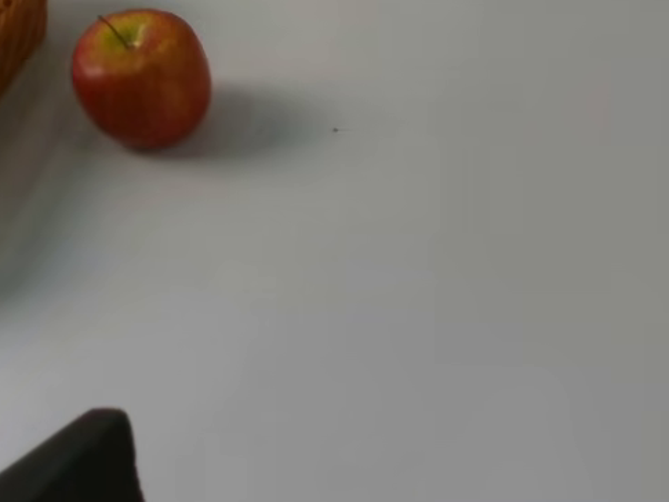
Q1. Using clock directions with 12 straight ahead, is the apple nearer 3 o'clock or 9 o'clock for someone in front of the camera facing it?
A1. 3 o'clock

Q2. If this photo were flipped left to right, which half would the apple appear in, left or right?
A2. Right

